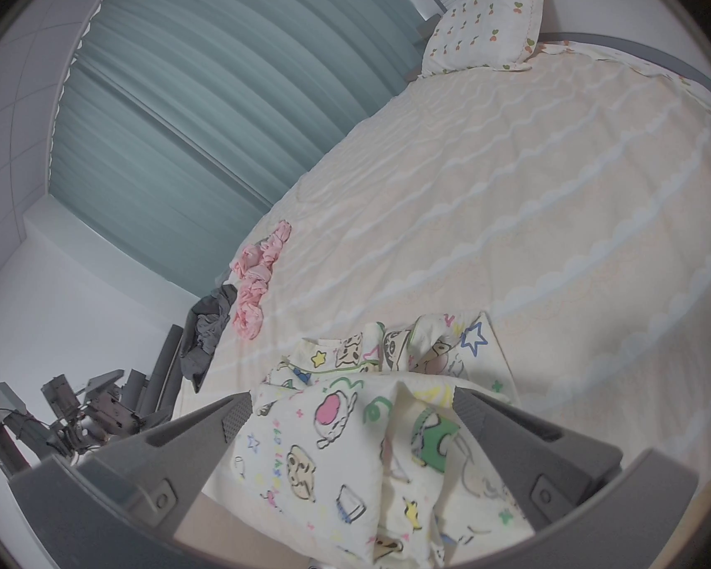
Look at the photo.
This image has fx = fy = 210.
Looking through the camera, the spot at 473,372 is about 142 mm away.
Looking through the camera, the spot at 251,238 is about 1225 mm away.
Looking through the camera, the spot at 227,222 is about 1594 mm away.
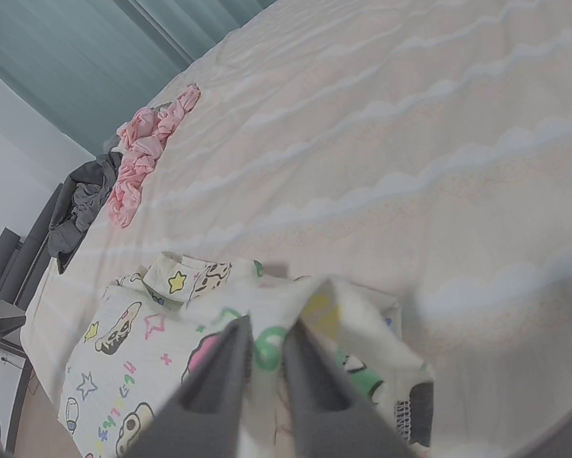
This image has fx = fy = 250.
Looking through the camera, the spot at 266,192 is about 228 mm away.
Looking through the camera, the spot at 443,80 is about 166 mm away.
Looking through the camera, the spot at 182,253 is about 260 mm away.
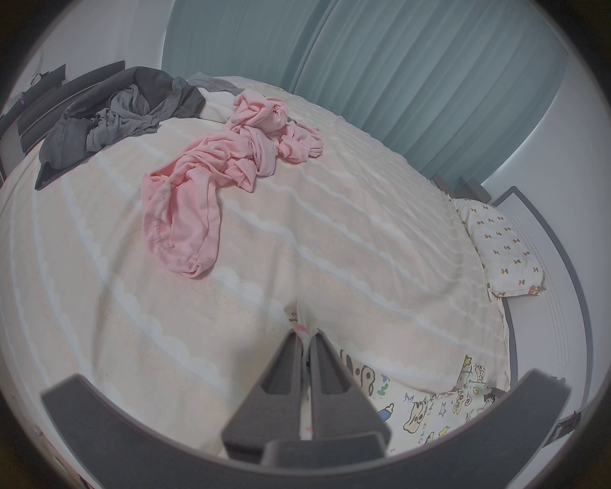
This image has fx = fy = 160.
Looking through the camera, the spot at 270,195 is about 225 mm away.
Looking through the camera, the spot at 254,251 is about 168 mm away.
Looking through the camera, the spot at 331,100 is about 921 mm away.
